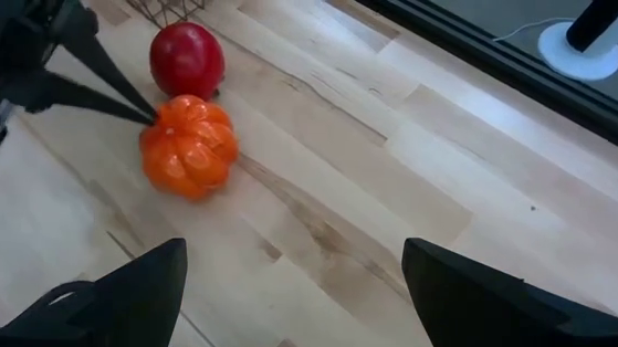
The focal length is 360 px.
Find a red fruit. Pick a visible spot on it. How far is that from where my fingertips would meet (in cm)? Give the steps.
Where the fingertips would meet: pixel (304, 257), depth ~ 10.9 cm
Red fruit: pixel (187, 59), depth ~ 31.4 cm
Forward = object depth - fingertip depth = 31.4 - 10.9 = 20.5 cm
Right of the fingertips ~ -8.3 cm
Down from the fingertips ~ -13.8 cm
Distance = sqrt(forward**2 + right**2 + down**2) = sqrt(20.5**2 + (-8.3)**2 + (-13.8)**2) = 26.1 cm
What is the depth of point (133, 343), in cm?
7.2
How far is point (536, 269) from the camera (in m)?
0.27
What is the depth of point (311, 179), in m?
0.32
